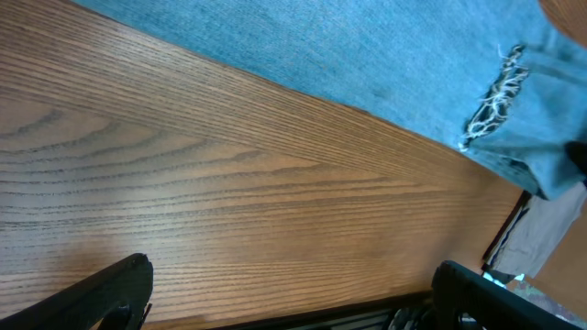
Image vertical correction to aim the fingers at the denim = up
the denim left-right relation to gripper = right
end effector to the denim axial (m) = 0.240
